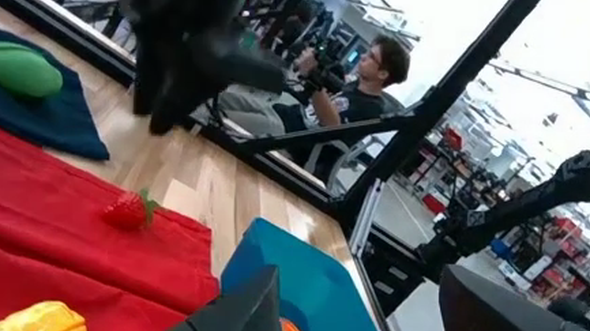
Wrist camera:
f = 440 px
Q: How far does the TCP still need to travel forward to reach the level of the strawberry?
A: 268 mm.
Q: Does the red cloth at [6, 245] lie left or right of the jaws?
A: Left.
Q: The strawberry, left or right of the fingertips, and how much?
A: 189 mm to the left.
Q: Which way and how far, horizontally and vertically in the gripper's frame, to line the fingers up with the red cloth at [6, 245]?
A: 223 mm to the left; 64 mm down.
